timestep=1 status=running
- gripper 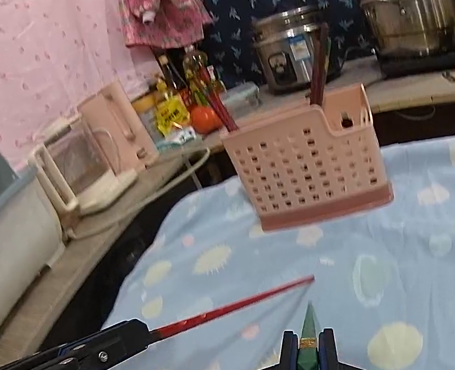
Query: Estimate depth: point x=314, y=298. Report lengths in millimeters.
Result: 320
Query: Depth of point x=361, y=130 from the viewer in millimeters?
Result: 375
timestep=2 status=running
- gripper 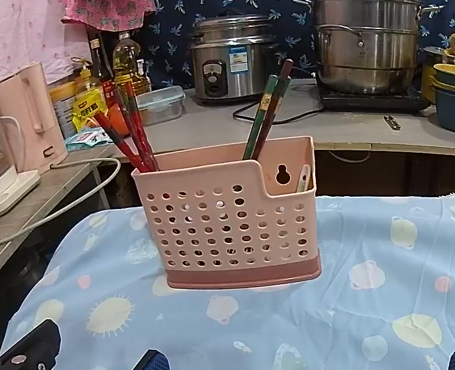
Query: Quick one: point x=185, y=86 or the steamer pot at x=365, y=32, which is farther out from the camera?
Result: point x=185, y=86
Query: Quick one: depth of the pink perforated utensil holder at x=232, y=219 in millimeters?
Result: 347
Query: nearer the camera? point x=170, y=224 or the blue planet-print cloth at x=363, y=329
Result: blue planet-print cloth at x=363, y=329
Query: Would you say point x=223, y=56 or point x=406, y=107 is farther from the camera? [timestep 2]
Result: point x=223, y=56
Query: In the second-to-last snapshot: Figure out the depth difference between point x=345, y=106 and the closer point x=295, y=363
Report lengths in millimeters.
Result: 330
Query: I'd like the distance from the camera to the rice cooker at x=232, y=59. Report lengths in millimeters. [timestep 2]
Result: 915
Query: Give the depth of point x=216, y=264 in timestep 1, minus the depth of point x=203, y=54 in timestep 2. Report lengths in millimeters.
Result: -480
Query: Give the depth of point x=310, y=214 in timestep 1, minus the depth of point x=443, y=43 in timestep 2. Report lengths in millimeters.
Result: -459
